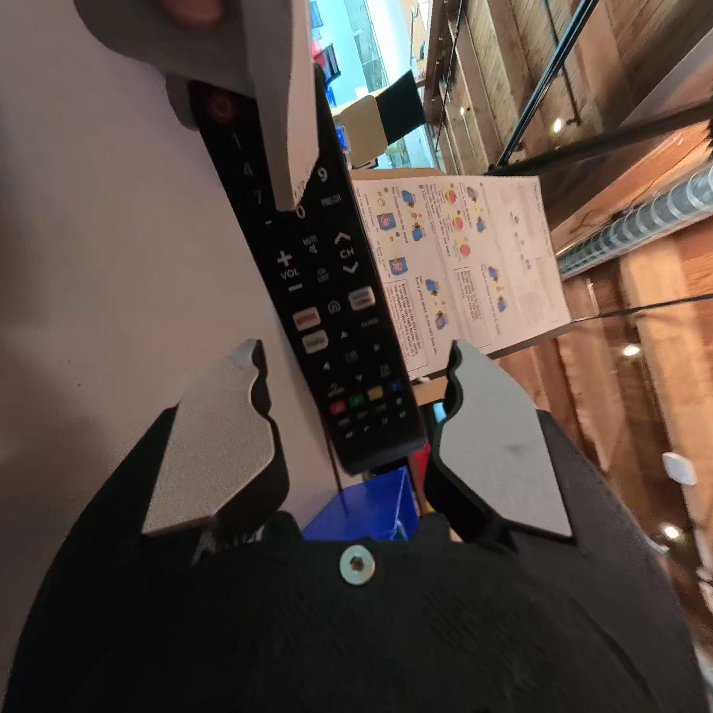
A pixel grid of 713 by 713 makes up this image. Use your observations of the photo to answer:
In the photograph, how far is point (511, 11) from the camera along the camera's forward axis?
3.980m

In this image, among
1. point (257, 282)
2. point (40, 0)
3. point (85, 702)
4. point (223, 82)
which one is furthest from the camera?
point (257, 282)

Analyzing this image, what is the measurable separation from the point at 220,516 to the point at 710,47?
227.3 cm

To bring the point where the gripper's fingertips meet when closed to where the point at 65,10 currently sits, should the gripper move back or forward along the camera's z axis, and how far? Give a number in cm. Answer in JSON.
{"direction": "forward", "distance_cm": 3.3}

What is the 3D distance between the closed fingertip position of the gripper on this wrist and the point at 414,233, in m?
0.347

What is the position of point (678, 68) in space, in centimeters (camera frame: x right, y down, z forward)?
(144.2, -129.2, 134.0)

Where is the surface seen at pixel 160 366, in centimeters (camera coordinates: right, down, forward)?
(-11.6, 0.6, 17.7)

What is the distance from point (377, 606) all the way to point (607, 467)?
17.527ft

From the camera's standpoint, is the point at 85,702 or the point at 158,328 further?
the point at 158,328

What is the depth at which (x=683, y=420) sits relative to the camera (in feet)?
8.951

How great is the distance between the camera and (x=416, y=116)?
1619mm

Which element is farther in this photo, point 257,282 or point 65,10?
point 257,282

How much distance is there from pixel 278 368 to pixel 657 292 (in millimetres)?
3770

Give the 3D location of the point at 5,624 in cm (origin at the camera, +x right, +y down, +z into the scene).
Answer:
(-10.7, 8.2, 9.1)

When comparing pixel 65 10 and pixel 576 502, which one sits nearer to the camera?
pixel 576 502

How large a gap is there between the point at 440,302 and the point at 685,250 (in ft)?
11.927

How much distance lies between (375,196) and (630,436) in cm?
514.3

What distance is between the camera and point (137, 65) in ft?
0.760

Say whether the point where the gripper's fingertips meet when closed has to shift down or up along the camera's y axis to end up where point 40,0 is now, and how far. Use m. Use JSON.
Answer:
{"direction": "up", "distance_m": 0.185}

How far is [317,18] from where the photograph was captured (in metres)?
4.312

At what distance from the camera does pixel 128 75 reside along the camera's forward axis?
0.219 meters

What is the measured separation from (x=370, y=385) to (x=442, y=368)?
327 mm

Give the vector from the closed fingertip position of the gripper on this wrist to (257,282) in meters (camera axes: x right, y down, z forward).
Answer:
(-0.116, -0.078, 0.203)

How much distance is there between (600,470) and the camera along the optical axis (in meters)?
4.776

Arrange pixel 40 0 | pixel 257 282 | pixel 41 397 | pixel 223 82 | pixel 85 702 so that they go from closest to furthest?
pixel 85 702, pixel 223 82, pixel 41 397, pixel 40 0, pixel 257 282

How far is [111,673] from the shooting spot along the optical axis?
39 millimetres

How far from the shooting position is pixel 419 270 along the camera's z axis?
43.4 cm
